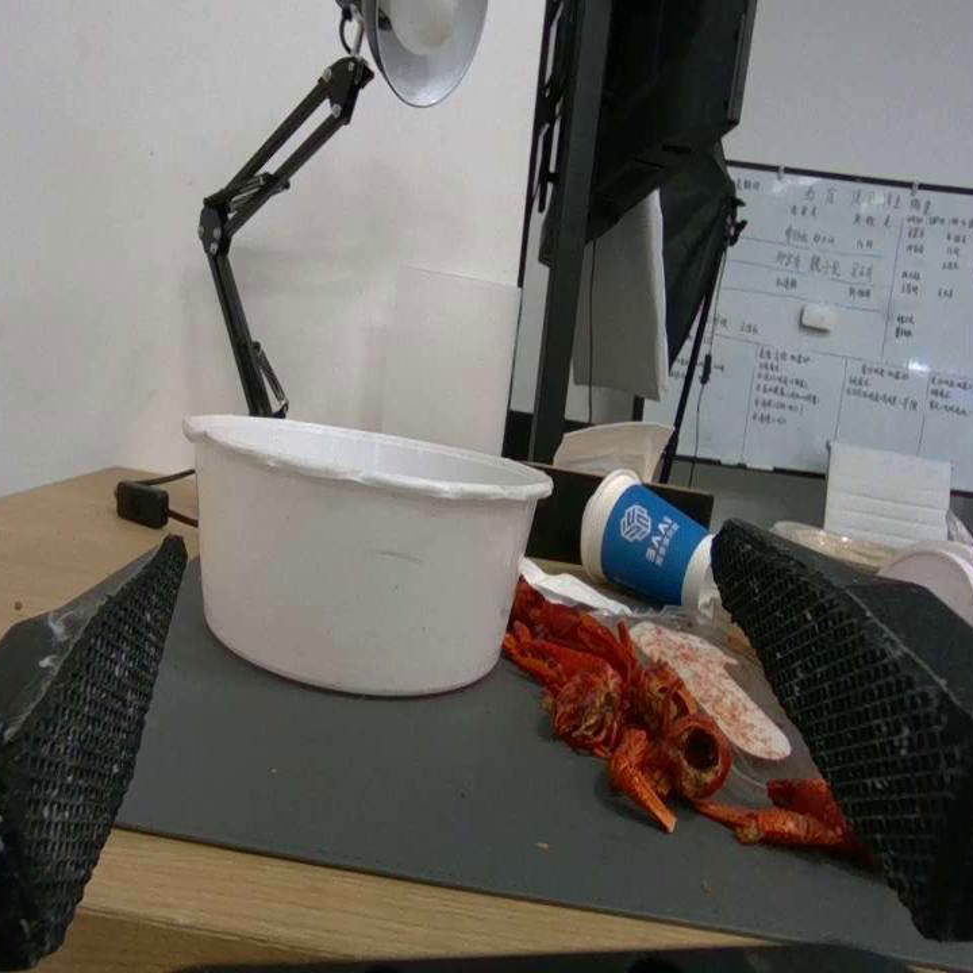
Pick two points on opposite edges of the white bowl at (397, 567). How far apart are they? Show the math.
Real size ≈ 17.1 cm
Endpoints: (200, 536), (512, 586)
Size in the image = sqrt((512 - 200)^2 + (586 - 536)^2) = 316 px
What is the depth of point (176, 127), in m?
0.779
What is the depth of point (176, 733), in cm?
28.2
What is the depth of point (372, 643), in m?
0.323
